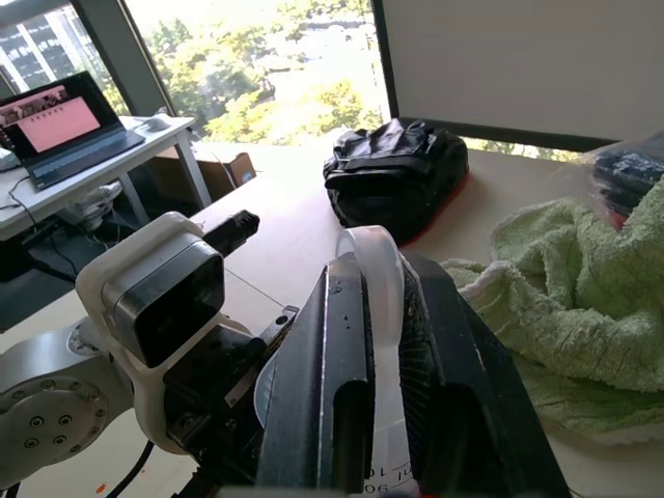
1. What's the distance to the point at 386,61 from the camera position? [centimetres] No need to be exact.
Approx. 84 centimetres
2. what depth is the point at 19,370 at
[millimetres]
Approx. 198 millimetres
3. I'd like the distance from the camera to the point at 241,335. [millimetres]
Approx. 187 millimetres
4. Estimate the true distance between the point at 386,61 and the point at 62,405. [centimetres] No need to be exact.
Approx. 83 centimetres
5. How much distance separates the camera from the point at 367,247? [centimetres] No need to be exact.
Approx. 9 centimetres
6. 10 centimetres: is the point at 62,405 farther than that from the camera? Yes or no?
Yes
